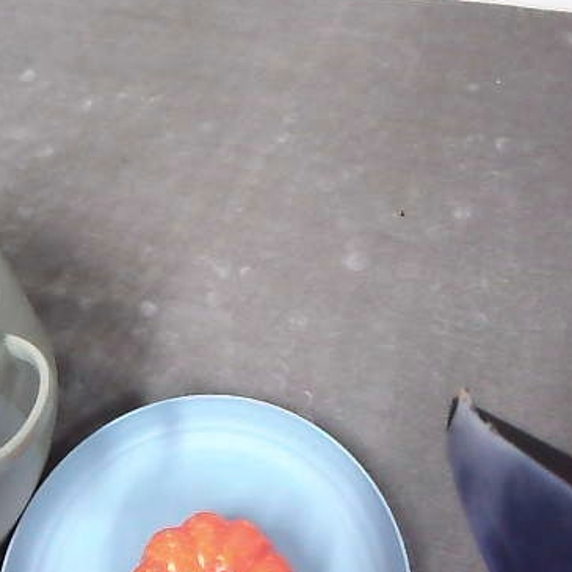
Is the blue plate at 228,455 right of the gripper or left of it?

Right

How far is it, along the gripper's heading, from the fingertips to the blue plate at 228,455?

Approx. 222 millimetres

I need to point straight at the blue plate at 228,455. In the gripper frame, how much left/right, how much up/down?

14 millimetres to the right; 165 millimetres down

